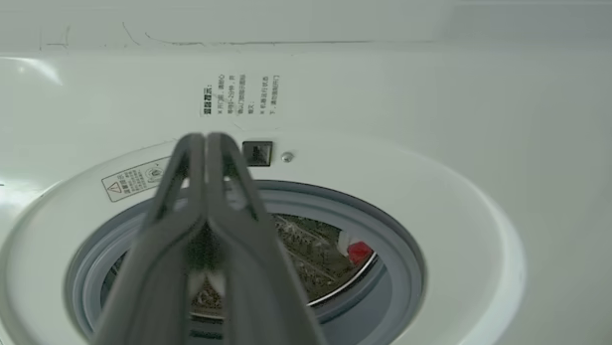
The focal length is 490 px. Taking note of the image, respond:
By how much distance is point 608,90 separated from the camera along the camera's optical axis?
34.7cm

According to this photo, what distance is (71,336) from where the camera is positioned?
1.605ft

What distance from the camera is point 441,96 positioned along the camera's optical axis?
1.067 feet

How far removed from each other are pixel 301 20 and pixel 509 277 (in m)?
0.32

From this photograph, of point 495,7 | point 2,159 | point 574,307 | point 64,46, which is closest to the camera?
point 64,46

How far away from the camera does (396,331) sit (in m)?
0.56

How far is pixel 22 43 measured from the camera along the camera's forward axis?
10.00 inches

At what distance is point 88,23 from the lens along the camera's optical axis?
28.0 centimetres

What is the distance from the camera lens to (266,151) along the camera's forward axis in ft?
1.18

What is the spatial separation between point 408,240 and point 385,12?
21.0 cm

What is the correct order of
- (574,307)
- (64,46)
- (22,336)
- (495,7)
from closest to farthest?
(64,46) < (495,7) < (22,336) < (574,307)

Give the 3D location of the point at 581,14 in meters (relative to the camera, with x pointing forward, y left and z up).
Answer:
(0.350, -0.177, 0.104)

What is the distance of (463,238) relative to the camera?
1.518 ft

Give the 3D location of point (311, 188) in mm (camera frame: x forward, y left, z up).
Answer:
(394, -3, -12)

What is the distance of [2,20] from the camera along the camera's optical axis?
0.890 ft

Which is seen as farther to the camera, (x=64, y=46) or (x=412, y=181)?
(x=412, y=181)

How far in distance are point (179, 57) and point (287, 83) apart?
0.222ft

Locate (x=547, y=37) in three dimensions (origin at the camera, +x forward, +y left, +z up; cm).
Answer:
(32.0, -14.3, 8.2)

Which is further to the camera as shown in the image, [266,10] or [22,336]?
[22,336]

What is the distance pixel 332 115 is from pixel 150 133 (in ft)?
0.38

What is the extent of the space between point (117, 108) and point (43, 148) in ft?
0.21

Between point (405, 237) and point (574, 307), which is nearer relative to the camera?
point (405, 237)

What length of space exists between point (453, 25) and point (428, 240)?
0.20 meters
